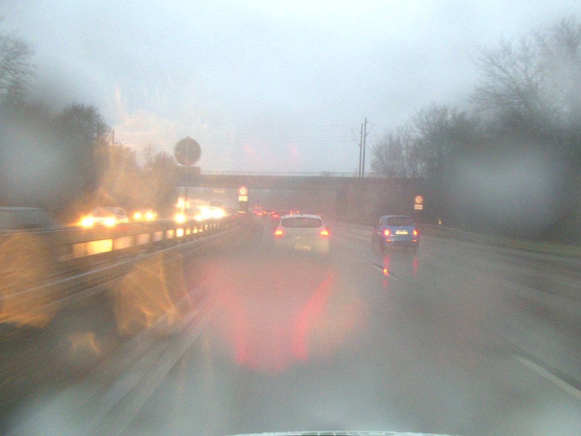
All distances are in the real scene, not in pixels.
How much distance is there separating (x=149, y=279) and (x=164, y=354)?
585 centimetres

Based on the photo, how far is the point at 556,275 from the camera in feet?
72.5

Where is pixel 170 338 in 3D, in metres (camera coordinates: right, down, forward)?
(-1.51, 1.44, 7.49)

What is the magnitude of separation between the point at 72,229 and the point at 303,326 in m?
9.61

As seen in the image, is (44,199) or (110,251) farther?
(44,199)

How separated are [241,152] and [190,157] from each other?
3387cm

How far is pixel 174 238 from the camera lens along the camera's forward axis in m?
14.9

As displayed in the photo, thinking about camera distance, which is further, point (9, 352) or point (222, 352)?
point (222, 352)

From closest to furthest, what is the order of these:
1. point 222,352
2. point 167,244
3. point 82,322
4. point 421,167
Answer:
point 222,352 → point 82,322 → point 167,244 → point 421,167

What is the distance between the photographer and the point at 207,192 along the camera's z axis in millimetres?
50010

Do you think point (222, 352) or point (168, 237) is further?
point (168, 237)

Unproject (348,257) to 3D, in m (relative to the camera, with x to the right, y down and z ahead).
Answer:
(1.61, 1.04, 16.28)

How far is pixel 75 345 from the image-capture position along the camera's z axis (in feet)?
20.7

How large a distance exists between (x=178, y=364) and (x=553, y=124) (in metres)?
19.8

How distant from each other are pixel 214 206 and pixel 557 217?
33.1 meters

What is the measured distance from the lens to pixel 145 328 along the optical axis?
7.49 meters

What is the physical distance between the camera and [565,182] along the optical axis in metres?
22.0

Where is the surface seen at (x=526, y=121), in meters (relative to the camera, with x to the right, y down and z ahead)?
(9.19, -3.59, 22.43)

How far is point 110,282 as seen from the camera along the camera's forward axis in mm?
8076

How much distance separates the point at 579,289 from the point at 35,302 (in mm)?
20864

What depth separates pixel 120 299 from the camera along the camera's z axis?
9612 mm

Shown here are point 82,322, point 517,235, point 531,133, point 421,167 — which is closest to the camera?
point 82,322

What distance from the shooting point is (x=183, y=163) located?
648 inches
